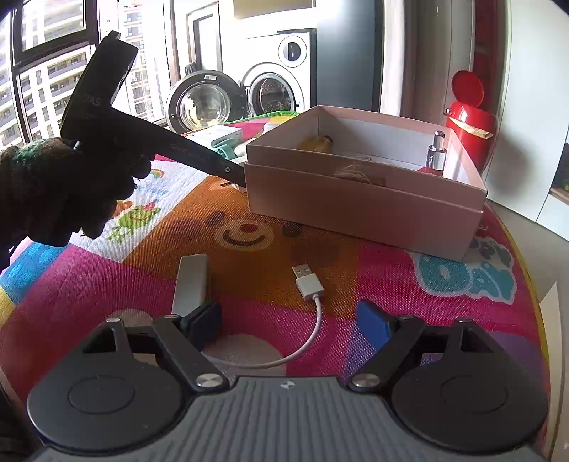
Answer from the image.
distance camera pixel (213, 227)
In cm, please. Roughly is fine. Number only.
24
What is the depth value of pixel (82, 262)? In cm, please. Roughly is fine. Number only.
20
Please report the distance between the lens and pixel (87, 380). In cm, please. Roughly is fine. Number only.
4
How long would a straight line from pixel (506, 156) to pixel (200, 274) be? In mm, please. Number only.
1650
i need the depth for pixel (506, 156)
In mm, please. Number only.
1068
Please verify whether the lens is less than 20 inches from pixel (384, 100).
no
